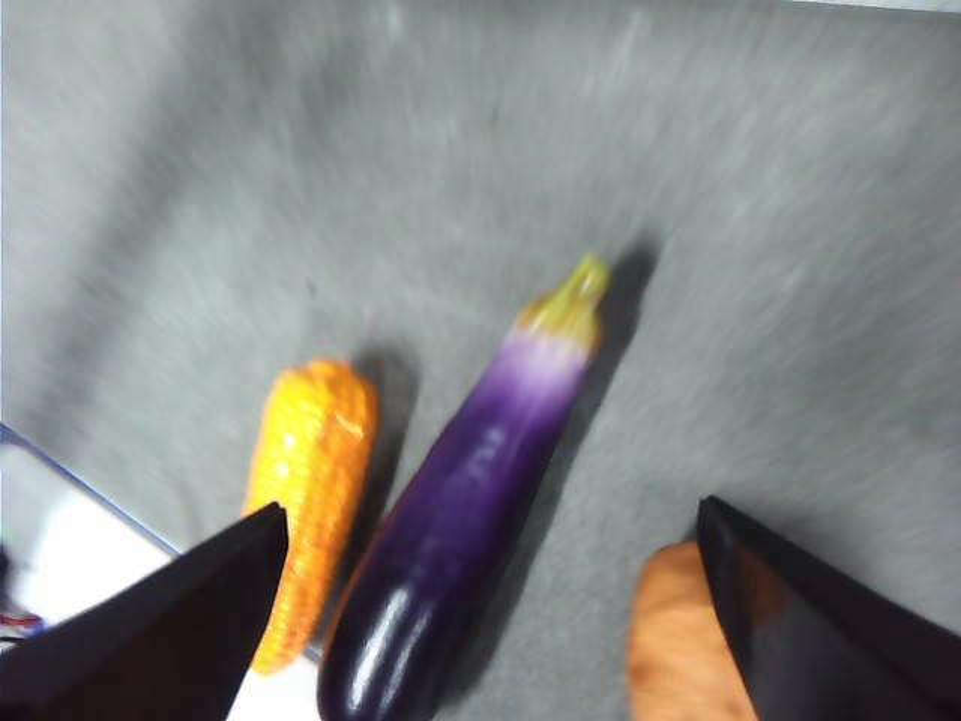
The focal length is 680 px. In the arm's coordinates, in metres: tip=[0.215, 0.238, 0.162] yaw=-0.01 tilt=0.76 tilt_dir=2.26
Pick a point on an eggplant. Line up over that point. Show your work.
Eggplant: at (425, 577)
Spot straight below the gripper: (695, 506)
Gap right in the picture ≈ -0.072 m
Gap up in the picture ≈ -0.024 m
Picture right, in the arm's axes = (cos(yaw), sin(yaw)) = (cos(-0.01), sin(-0.01)) = (1.000, -0.010)
Picture up, in the arm's axes = (-sin(yaw), cos(yaw)) = (0.010, 1.000)
Move = gap right * picture right + gap up * picture up = -0.072 * (1.000, -0.010) + (-0.024) * (0.010, 1.000) = (-0.072, -0.023) m
Goal = tip + move = (0.215, 0.238) + (-0.072, -0.023) = (0.143, 0.215) m
Length of the move = sqrt((-0.072)^2 + (-0.023)^2) = 0.076 m
Lined up to begin with (within 0.02 m)? 0.076 >= 0.02, so no
